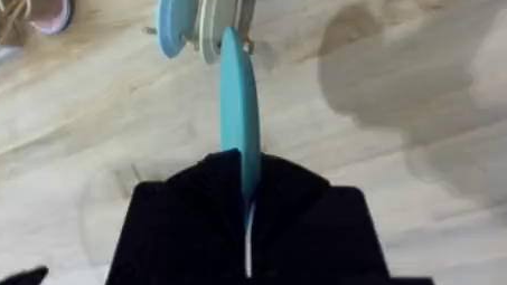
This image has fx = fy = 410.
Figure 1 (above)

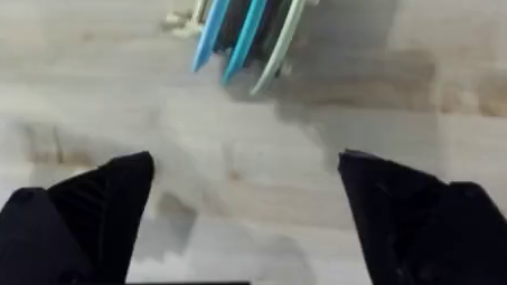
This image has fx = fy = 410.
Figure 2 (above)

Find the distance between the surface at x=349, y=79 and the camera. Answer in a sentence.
Seen from the camera, the surface at x=349, y=79 lies at a depth of 39.1 centimetres.
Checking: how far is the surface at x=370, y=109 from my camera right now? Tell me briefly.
The surface at x=370, y=109 sits 39.7 centimetres from the camera.
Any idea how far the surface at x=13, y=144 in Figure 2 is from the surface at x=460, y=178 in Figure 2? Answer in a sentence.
The distance from the surface at x=13, y=144 in Figure 2 to the surface at x=460, y=178 in Figure 2 is 47.8 centimetres.
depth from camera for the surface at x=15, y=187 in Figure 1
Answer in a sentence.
From the lens, the surface at x=15, y=187 in Figure 1 is about 69.0 centimetres away.
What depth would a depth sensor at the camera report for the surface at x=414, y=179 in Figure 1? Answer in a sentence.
The surface at x=414, y=179 in Figure 1 appears at a camera distance of 48.1 centimetres.
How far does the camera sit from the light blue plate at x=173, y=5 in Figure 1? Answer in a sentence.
From the lens, the light blue plate at x=173, y=5 in Figure 1 is about 42.4 centimetres away.
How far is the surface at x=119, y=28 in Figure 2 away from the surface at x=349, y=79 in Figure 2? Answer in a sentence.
The surface at x=119, y=28 in Figure 2 and the surface at x=349, y=79 in Figure 2 sit about 23.2 centimetres from each other.
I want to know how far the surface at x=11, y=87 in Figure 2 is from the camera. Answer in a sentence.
From where the picture was taken, the surface at x=11, y=87 in Figure 2 is about 43.5 centimetres away.
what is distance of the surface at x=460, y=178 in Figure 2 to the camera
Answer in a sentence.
Relative to the camera, the surface at x=460, y=178 in Figure 2 sits at a depth of 40.8 centimetres.
